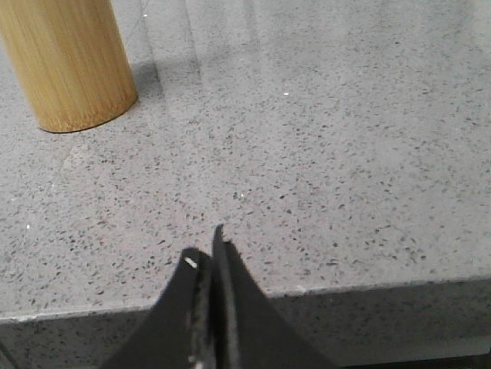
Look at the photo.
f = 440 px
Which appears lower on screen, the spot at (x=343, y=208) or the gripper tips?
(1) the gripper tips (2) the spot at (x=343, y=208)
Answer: (1) the gripper tips
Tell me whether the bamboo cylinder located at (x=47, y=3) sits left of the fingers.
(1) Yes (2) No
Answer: (1) Yes
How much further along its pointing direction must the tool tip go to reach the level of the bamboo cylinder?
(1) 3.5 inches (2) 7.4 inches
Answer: (2) 7.4 inches
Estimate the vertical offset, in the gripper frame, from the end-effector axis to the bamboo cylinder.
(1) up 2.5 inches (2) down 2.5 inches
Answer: (1) up 2.5 inches
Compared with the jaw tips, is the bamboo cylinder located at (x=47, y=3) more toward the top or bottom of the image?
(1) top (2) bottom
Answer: (1) top
